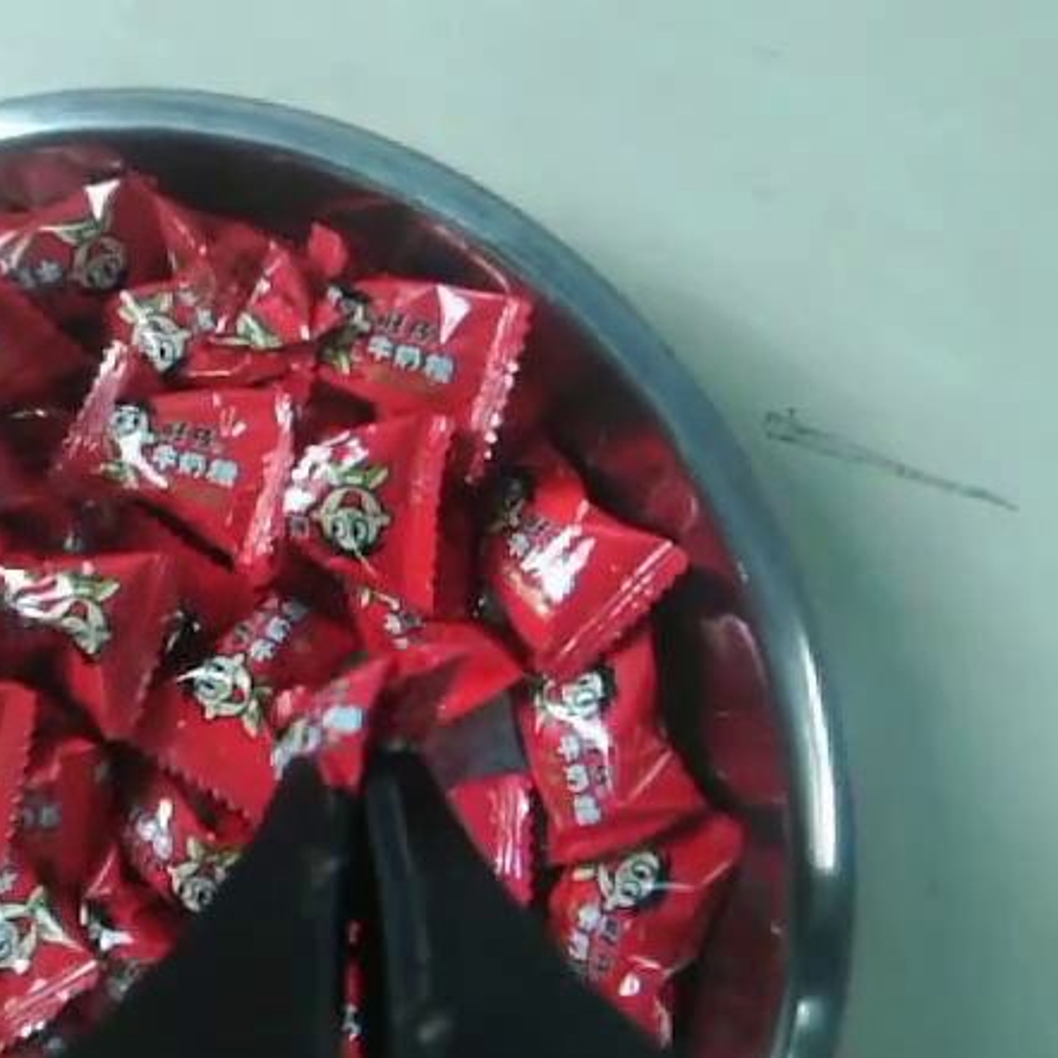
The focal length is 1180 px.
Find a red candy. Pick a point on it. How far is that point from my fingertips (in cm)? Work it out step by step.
Where the fingertips would meet: at (359, 837), depth ~ 12.0 cm
Red candy: at (573, 575), depth ~ 18.9 cm
Forward = object depth - fingertip depth = 18.9 - 12.0 = 6.9 cm
Right of the fingertips ~ 3.4 cm
Down from the fingertips ~ -2.4 cm
Total distance = sqrt(forward**2 + right**2 + down**2) = sqrt(6.9**2 + 3.4**2 + (-2.4)**2) = 8.1 cm
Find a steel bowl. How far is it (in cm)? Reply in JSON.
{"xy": [743, 683], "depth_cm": 17.7}
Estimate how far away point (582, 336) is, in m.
0.177
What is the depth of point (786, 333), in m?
0.207
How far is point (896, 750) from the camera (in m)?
0.197
